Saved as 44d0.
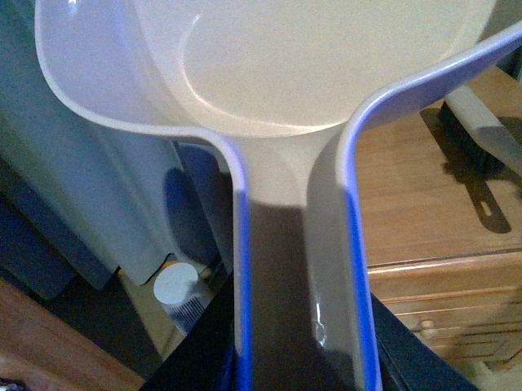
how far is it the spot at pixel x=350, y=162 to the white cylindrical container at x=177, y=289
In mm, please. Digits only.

752

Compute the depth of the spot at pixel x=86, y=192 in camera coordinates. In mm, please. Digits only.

708

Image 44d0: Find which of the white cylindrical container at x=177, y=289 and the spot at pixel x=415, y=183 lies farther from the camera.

white cylindrical container at x=177, y=289

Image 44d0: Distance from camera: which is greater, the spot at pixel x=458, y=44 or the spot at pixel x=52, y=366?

spot at pixel x=52, y=366

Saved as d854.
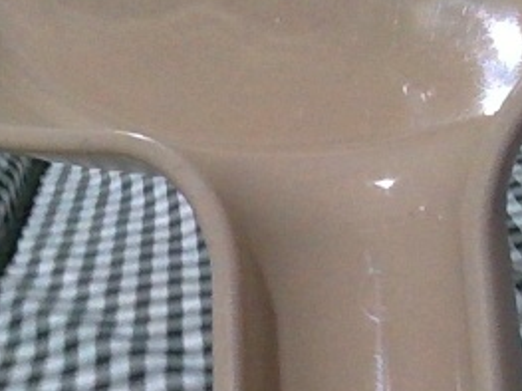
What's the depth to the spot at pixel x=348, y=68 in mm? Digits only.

155

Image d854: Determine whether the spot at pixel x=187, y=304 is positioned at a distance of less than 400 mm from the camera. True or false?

false

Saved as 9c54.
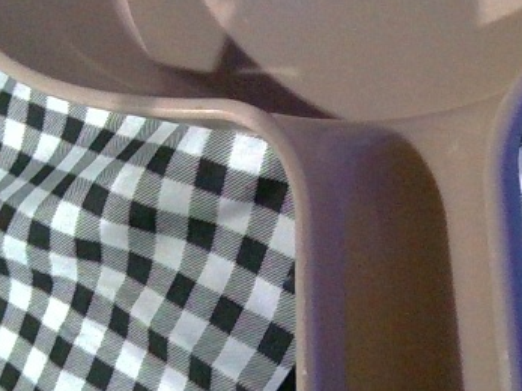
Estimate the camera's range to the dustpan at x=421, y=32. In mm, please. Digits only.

152

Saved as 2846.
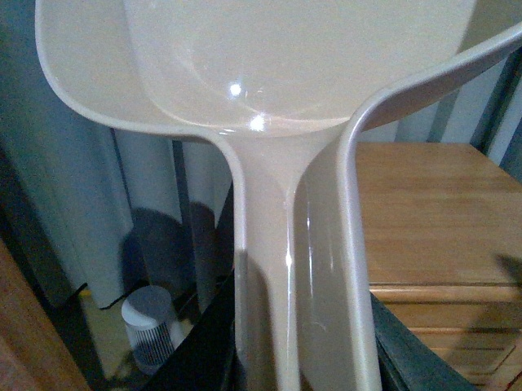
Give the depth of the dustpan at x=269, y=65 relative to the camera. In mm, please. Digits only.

168

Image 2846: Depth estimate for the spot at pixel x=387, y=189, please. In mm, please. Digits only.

554

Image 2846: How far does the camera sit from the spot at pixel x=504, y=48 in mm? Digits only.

72

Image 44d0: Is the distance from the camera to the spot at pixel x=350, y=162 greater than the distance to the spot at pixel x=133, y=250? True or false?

false

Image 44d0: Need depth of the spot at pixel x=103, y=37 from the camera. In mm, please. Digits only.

175

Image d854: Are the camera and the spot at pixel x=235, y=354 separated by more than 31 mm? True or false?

true

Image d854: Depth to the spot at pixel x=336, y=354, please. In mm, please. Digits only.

83

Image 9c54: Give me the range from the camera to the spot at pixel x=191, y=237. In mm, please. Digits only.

207

